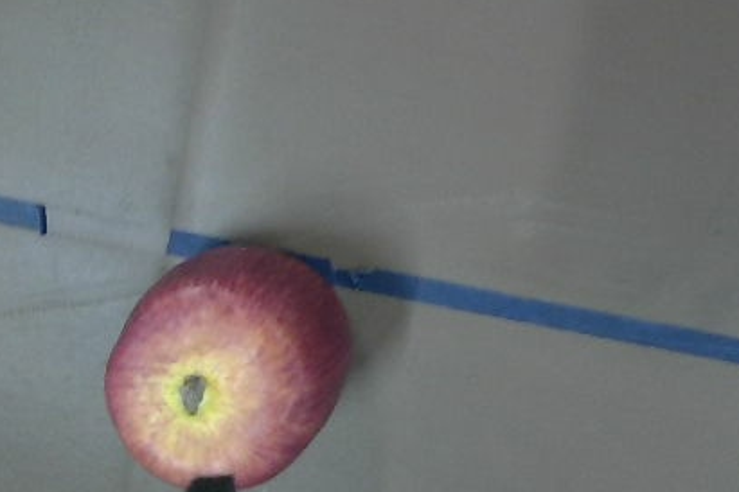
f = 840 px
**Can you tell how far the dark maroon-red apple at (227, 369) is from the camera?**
25.3 centimeters

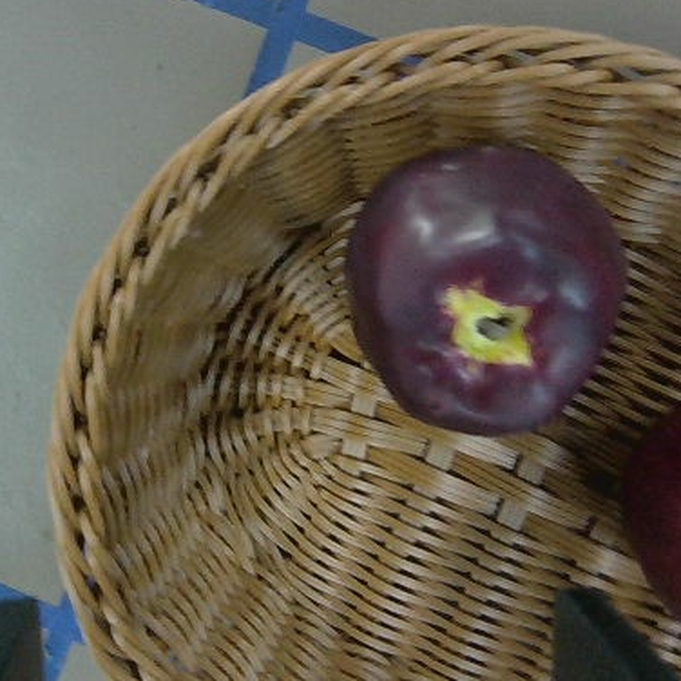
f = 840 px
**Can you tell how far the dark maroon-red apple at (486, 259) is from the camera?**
20.7 centimeters

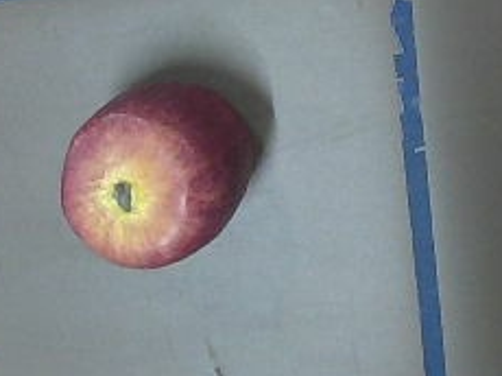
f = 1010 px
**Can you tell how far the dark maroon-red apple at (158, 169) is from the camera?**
39.9 centimeters

